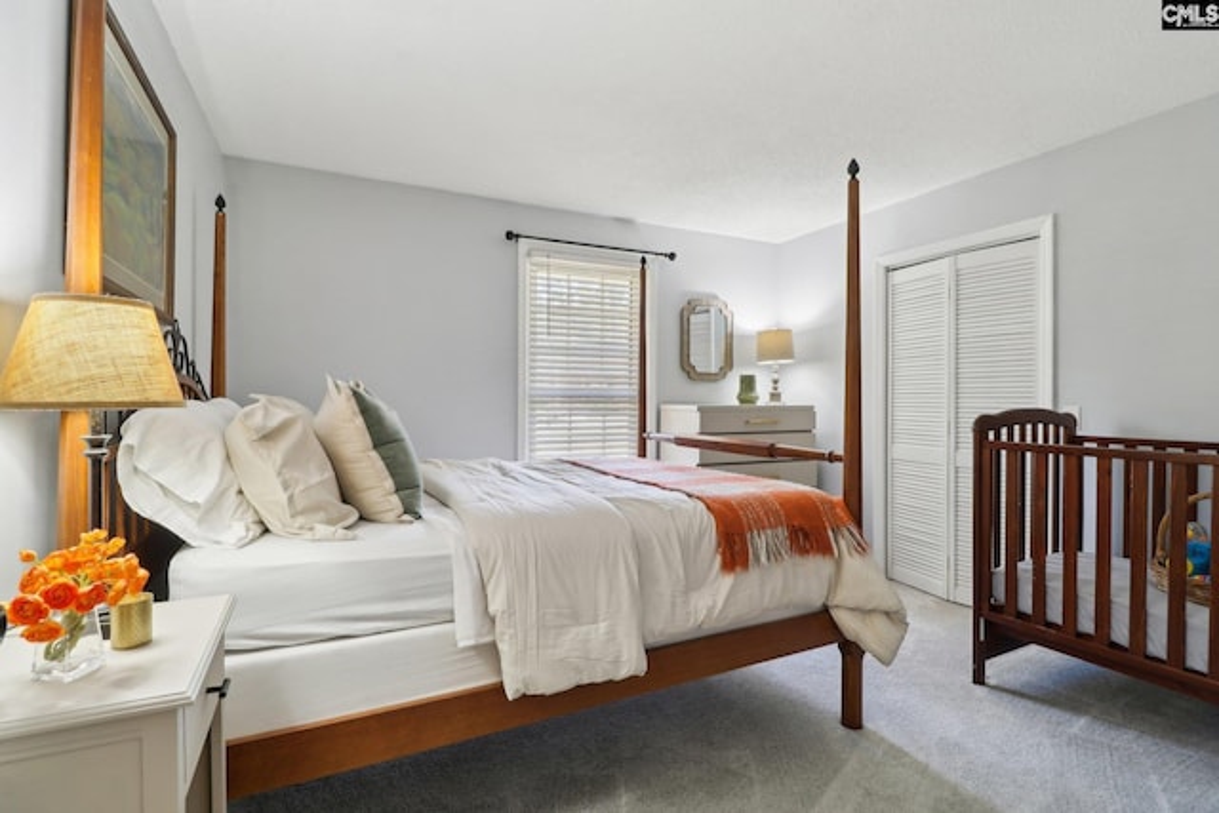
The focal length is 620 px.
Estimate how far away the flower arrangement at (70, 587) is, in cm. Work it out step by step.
Endpoints: (18, 631), (124, 539)
Actual span ≈ 20.4 cm
Span in pixels = sqrt((124 - 18)^2 + (631 - 539)^2) = 140 px
Distance = focal length * actual span / span in pixels = 620 * 20.4 / 140 = 90.3 cm
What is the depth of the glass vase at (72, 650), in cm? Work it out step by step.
Endpoints: (34, 678), (102, 634)
Actual span ≈ 11.8 cm
Span in pixels = sqrt((102 - 34)^2 + (678 - 634)^2) = 81 px
Distance = focal length * actual span / span in pixels = 620 * 11.8 / 81 = 90.3 cm
